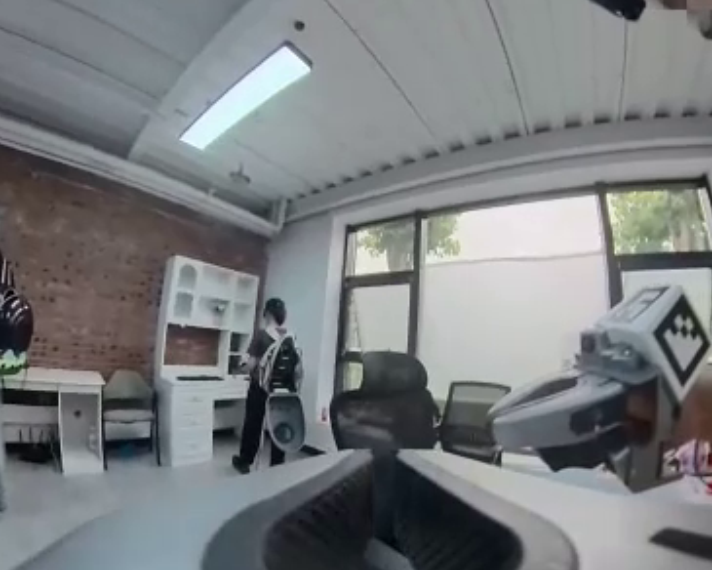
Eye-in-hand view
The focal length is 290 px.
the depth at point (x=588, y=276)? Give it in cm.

198 centimetres

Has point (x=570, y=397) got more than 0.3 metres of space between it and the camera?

No

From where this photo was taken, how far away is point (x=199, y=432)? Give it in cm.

233 centimetres

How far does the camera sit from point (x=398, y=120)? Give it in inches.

84 inches

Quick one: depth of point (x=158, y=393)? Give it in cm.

236 centimetres

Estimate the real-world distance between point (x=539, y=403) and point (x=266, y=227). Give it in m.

3.60 metres

